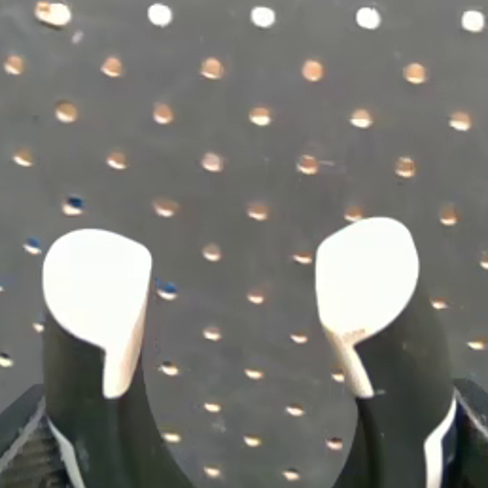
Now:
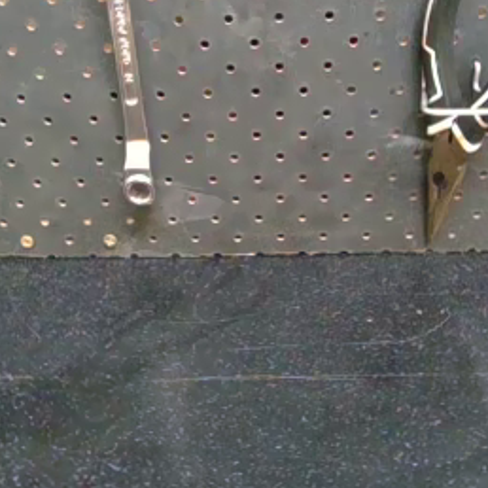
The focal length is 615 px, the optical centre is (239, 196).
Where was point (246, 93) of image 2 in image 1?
out of view
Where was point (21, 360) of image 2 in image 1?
out of view
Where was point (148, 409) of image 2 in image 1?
out of view
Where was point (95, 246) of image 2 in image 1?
out of view
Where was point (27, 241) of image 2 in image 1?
out of view
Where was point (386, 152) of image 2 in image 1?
out of view
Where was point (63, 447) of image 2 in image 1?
out of view
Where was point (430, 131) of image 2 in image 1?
out of view
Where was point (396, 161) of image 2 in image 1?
out of view
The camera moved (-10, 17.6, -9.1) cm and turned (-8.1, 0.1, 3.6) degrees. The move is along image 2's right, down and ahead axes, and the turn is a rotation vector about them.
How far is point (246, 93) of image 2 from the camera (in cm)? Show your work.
Same point in image 1: out of view, so can't triangulate
Depth by eye: about 33.2 cm
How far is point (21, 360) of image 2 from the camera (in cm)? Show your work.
Same point in image 1: out of view, so can't triangulate
Depth by eye: about 31.1 cm
